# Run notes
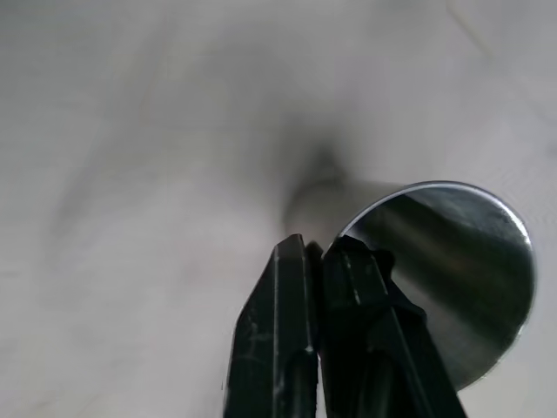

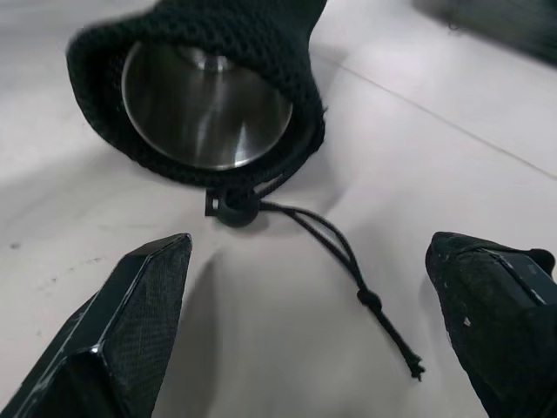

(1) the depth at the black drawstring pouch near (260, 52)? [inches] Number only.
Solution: 3.6
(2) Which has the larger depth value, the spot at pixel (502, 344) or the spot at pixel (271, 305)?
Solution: spot at pixel (271, 305)
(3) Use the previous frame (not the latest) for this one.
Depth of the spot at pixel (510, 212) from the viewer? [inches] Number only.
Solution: 3.3
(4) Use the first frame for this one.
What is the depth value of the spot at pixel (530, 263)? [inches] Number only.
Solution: 3.4
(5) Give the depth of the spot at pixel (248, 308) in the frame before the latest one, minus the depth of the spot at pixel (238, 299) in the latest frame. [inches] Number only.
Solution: -1.7
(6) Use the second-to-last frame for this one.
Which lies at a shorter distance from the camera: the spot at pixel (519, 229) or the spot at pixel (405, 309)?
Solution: spot at pixel (405, 309)
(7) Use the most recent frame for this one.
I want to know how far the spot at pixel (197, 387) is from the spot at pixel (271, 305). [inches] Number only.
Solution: 1.2
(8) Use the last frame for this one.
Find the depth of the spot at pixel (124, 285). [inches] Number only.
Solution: 2.6
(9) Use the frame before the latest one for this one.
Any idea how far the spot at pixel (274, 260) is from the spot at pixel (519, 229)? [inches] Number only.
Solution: 2.5
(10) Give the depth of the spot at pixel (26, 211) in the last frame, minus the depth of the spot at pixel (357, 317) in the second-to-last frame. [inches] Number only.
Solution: 2.2
